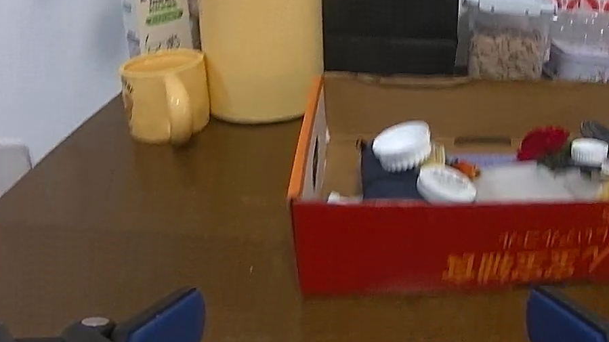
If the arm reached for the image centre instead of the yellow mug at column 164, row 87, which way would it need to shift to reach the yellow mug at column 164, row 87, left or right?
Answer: Left
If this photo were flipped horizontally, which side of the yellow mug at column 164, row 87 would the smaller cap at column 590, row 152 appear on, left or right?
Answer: Left
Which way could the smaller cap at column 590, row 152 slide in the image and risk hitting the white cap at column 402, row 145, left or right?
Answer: Left
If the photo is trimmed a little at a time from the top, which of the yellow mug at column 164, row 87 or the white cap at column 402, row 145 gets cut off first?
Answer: The yellow mug
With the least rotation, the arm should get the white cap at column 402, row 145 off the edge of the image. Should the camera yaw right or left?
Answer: Left
